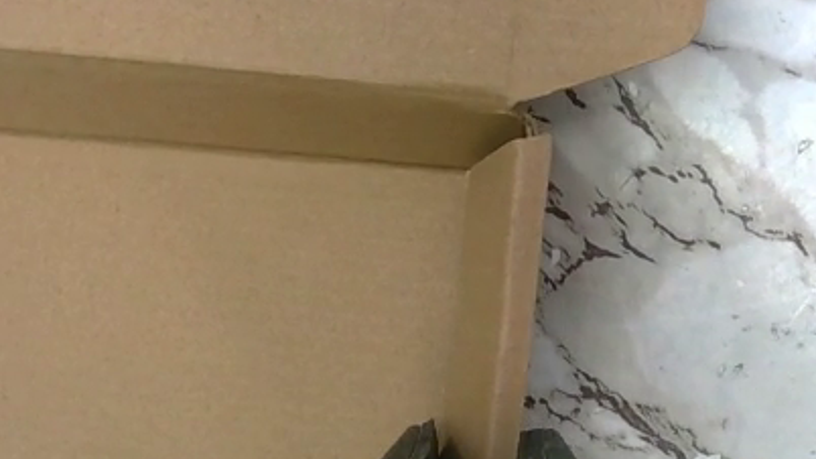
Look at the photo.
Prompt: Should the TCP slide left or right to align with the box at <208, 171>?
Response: left

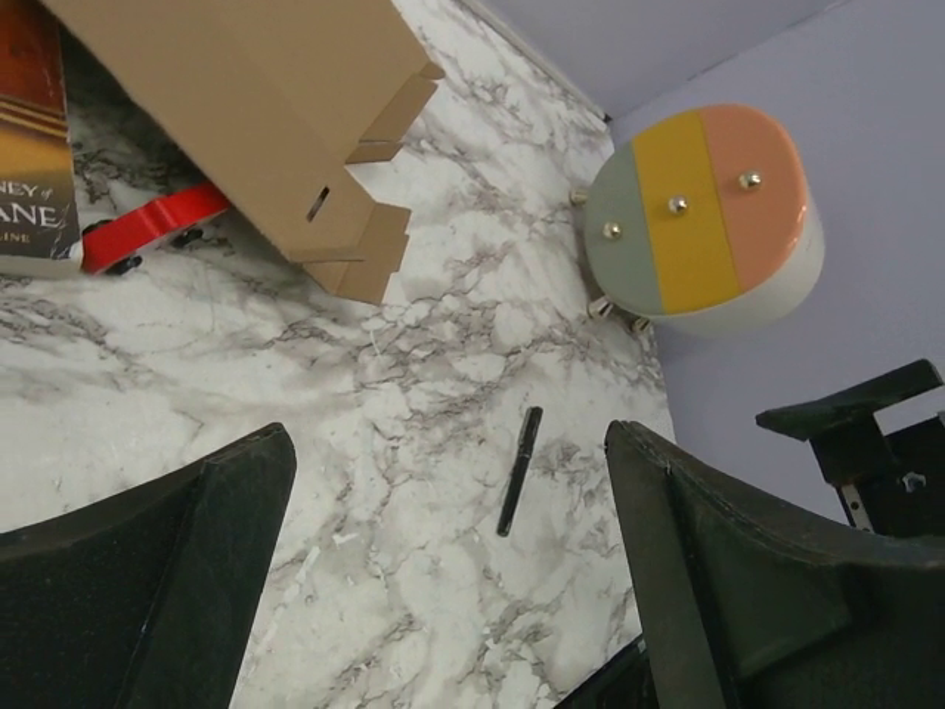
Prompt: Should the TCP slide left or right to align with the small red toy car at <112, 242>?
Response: left

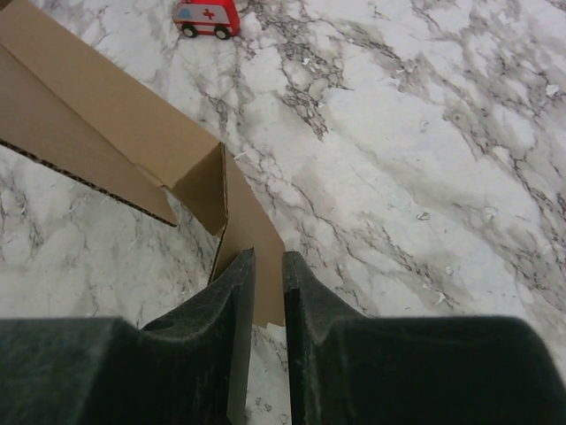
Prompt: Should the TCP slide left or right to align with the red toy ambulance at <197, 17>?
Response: left

